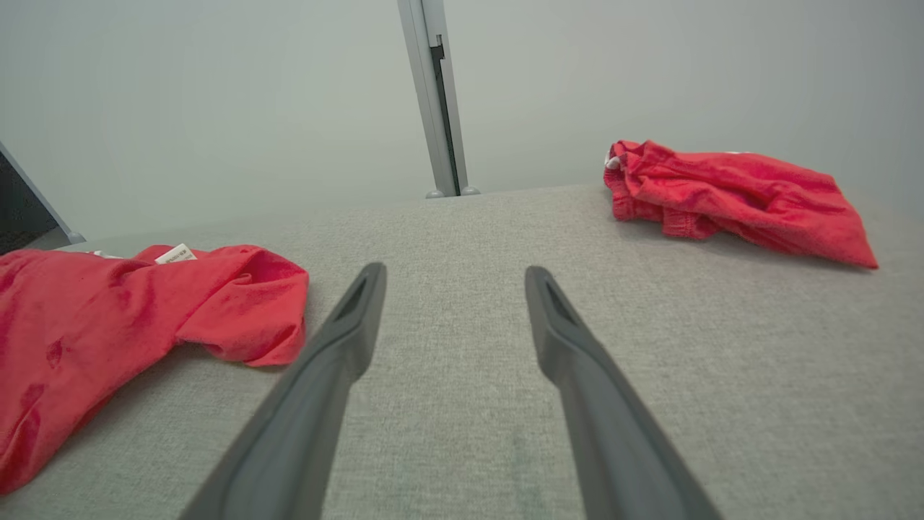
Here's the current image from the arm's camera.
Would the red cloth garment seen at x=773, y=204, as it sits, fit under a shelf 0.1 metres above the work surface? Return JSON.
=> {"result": true}
